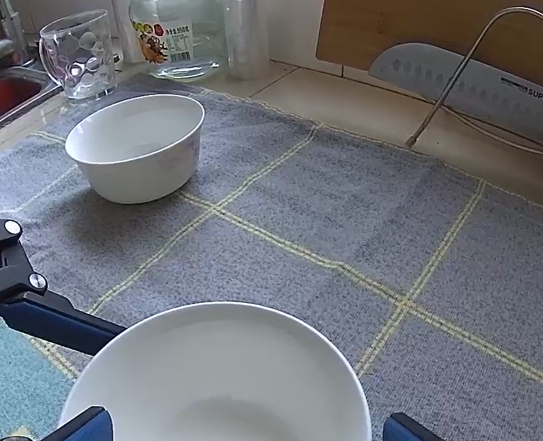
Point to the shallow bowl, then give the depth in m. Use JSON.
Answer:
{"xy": [217, 423], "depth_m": 0.168}

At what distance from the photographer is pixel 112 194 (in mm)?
345

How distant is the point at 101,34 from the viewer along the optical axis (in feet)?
1.618

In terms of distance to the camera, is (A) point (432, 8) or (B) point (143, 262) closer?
(B) point (143, 262)

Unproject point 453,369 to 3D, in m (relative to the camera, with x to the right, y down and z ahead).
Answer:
(0.103, 0.080, 0.246)

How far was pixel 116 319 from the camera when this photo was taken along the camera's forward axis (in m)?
0.281

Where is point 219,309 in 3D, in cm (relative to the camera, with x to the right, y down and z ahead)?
(-1.9, 3.3, 17.8)

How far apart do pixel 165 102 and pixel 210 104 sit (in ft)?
0.312

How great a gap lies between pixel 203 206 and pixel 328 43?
20.4 cm

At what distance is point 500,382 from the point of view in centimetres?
23.7

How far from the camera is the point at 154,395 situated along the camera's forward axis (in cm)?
17.0

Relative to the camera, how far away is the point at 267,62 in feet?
1.786

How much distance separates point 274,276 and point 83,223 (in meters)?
0.159

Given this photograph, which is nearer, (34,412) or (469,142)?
(34,412)

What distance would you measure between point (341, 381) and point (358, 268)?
160 mm

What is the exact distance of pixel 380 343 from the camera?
26.2 centimetres

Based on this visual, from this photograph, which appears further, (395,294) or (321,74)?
(321,74)

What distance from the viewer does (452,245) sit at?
0.322 meters
